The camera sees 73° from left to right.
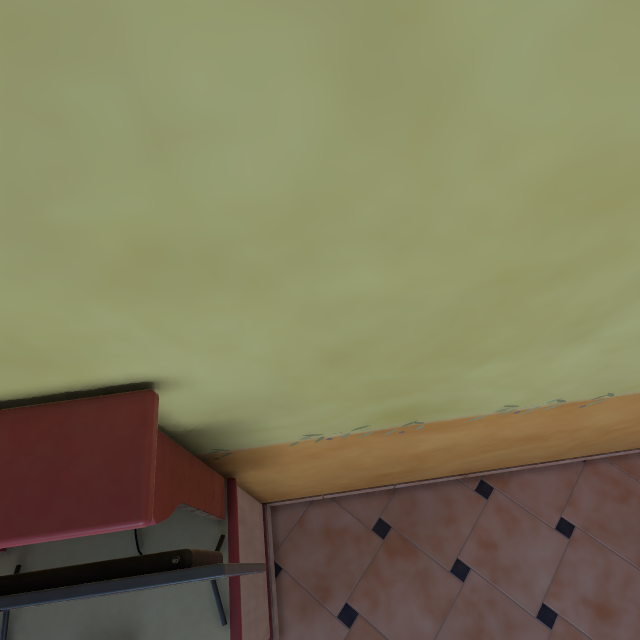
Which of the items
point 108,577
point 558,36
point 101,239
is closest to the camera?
point 558,36

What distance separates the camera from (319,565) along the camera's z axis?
73.59 inches

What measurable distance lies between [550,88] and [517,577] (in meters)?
2.073

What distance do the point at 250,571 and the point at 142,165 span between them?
88.8cm

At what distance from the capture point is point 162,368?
2.043 ft

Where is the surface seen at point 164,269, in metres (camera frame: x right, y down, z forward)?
(-0.156, -0.051, 0.431)

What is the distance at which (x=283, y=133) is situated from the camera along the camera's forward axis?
1.032ft

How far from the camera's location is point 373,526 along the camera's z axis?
6.356 ft

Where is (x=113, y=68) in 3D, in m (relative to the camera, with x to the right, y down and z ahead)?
(-0.125, -0.152, 0.261)

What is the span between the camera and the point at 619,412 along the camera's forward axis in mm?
1277

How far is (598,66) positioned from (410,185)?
0.150m

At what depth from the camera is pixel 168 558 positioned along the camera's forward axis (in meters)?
0.872

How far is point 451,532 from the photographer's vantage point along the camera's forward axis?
6.273ft

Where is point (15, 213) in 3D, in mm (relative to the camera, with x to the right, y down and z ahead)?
(-244, -86, 346)

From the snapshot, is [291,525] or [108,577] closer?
[108,577]

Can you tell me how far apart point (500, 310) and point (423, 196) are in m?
0.285

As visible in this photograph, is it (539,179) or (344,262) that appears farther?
(344,262)

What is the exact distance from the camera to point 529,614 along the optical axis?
1.756 metres

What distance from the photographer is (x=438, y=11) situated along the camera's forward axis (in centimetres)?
25.7

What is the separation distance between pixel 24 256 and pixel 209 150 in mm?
209

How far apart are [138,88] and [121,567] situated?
3.027 feet

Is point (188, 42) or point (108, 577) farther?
point (108, 577)

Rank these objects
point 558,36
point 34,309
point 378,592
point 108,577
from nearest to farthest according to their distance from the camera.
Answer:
point 558,36 < point 34,309 < point 108,577 < point 378,592
